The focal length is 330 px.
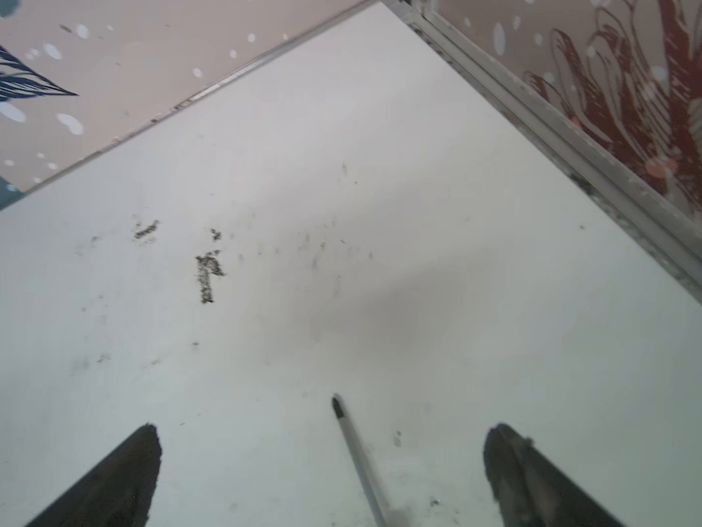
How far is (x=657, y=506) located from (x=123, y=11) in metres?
0.55

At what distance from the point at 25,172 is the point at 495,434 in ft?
1.84

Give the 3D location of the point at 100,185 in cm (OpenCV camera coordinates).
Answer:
(-28.4, -8.3, 34.9)

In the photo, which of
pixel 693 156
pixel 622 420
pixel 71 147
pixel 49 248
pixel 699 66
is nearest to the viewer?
pixel 622 420

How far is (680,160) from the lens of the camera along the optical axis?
0.26 metres

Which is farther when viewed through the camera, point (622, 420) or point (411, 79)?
point (411, 79)

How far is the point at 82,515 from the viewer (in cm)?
6.2

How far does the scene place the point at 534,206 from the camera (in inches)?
9.90

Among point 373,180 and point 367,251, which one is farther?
point 373,180

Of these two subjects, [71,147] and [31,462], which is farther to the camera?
[71,147]

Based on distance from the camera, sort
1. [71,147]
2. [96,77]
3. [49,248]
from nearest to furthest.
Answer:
[49,248] < [96,77] < [71,147]

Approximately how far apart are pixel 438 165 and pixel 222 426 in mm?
249

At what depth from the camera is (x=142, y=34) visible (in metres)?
0.34

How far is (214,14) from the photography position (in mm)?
361

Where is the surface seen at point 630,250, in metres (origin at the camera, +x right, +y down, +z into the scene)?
(0.178, -0.008, 0.229)

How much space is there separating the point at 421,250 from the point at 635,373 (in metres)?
0.14

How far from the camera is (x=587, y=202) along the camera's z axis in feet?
0.81

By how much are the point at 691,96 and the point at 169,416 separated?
411mm

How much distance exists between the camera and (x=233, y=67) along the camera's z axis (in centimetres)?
41.0

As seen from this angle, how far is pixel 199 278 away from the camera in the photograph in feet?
0.91

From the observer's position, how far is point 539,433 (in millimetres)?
197

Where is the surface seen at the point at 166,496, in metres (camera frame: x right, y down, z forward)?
(-0.122, 0.143, 0.213)

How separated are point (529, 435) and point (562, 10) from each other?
30.7cm
